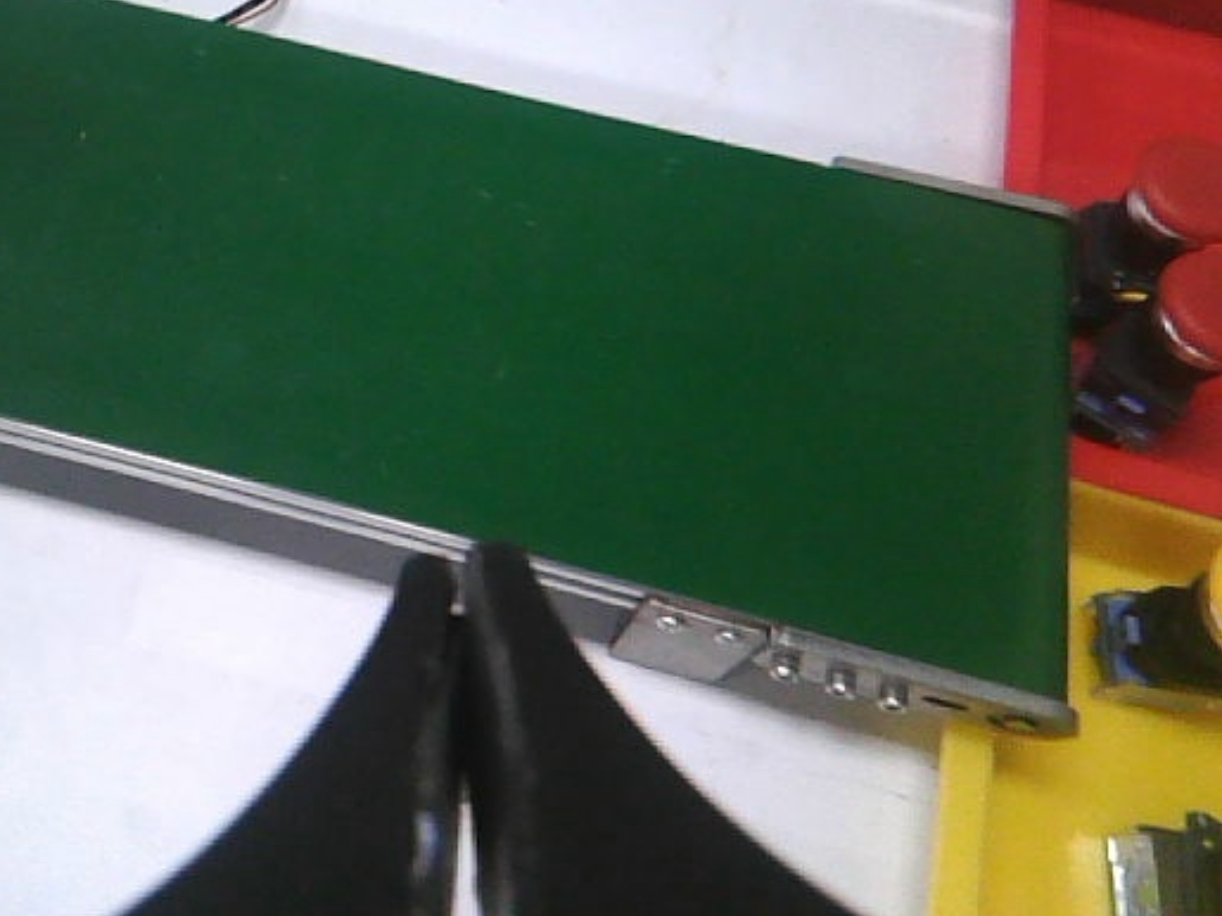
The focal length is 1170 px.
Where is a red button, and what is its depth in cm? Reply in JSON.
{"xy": [1189, 302], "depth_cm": 34.4}
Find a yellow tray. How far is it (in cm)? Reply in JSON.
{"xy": [1030, 808], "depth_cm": 35.0}
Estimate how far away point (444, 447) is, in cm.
32.3
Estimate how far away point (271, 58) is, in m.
0.379
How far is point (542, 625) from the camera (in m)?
0.094
